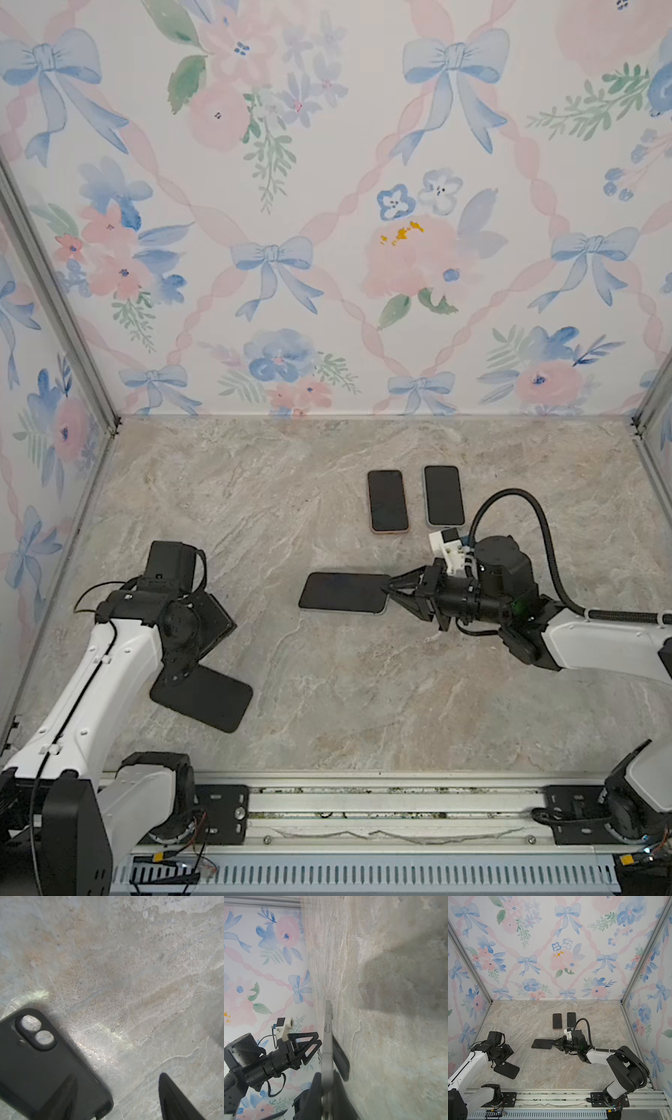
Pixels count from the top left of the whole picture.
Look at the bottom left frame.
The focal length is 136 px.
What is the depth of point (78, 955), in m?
0.12
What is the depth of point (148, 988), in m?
0.15
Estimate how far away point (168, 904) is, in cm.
13.1
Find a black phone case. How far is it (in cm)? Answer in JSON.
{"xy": [28, 1067], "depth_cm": 13.0}
